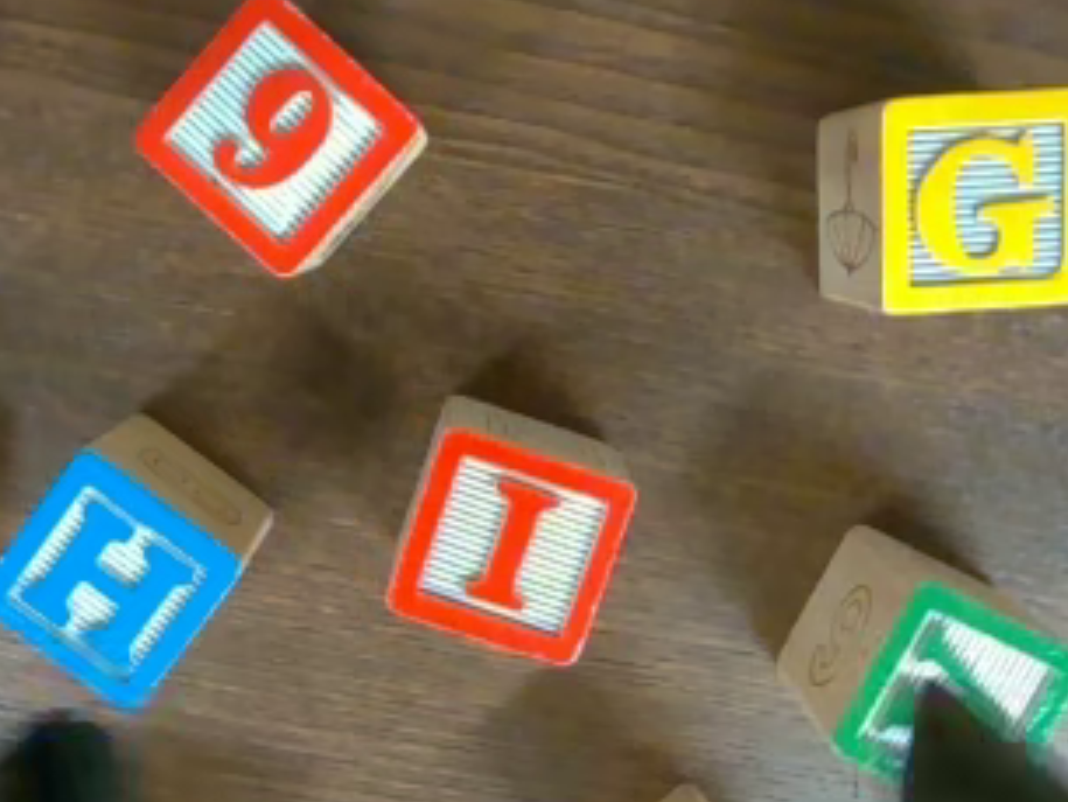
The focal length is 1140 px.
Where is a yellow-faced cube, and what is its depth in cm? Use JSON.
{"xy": [950, 173], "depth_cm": 16.2}
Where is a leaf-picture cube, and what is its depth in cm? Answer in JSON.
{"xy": [905, 625], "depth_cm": 17.0}
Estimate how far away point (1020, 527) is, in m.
0.20
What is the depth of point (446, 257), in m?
0.20
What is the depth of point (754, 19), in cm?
19.2
